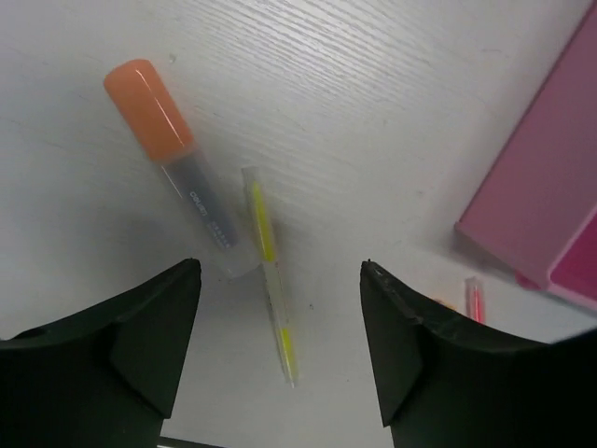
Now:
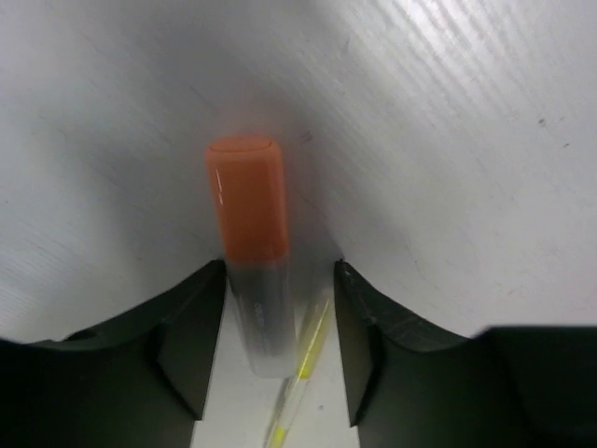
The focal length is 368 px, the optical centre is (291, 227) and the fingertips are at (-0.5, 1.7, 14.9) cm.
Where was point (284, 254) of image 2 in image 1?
[192, 141]
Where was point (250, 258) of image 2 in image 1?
[166, 151]
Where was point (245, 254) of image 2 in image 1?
[161, 150]
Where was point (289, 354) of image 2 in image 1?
[246, 240]
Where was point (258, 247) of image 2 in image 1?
[169, 138]
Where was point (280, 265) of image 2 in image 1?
[194, 150]
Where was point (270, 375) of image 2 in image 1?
[239, 268]
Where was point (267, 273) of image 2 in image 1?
[185, 159]
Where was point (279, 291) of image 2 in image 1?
[204, 175]
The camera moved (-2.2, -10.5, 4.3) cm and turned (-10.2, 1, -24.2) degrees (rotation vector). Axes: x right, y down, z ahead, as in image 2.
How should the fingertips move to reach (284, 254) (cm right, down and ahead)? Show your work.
Match in image 1: (192, 141)
Lens distortion: small
Corrected for the turn = (192, 141) rotated by (10.2, -1, 24.2) degrees = (240, 32)
Disparity in y = 32 - 254 = -222 px
Pixels from centre = 32 - 227 = -195 px
Depth = (focal length * move down - pixels from centre * move ahead) / disparity = (368 * (-10.5) - (-195) * 4.3) / (-222) = (-3864 - (-838.5)) / (-222) = -3025.5 / (-222) = 13.6 cm
Right of the camera = (x - centre x) * depth / focal length = (284 - 291) * 13.6 / 368 = -0.3 cm
Down from the camera = (y - centre y) * depth / focal length = (254 - 227) * 13.6 / 368 = 1.0 cm
From the fingertips = (right, down, depth) - fingertips = (-0.3, 1.0, 13.6) - (-0.5, 1.7, 14.9) = (0.2, -0.7, -1.3) cm
Would the fingertips close on that exact spot? maybe
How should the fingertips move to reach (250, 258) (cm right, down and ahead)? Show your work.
Match in image 1: (166, 151)
Lens distortion: small
Corrected for the turn = (166, 151) rotated by (10.2, -1, 24.2) degrees = (210, 30)
Disparity in y = 30 - 258 = -228 px
Pixels from centre = 30 - 227 = -197 px
Depth = (focal length * move down - pixels from centre * move ahead) / disparity = (368 * (-10.5) - (-197) * 4.3) / (-228) = (-3864 - (-847.1)) / (-228) = -3016.9 / (-228) = 13.2 cm
Right of the camera = (x - centre x) * depth / focal length = (250 - 291) * 13.2 / 368 = -1.5 cm
Down from the camera = (y - centre y) * depth / focal length = (258 - 227) * 13.2 / 368 = 1.1 cm
From the fingertips = (right, down, depth) - fingertips = (-1.5, 1.1, 13.2) - (-0.5, 1.7, 14.9) = (-1.0, -0.6, -1.7) cm
Would the fingertips close on that exact spot? maybe
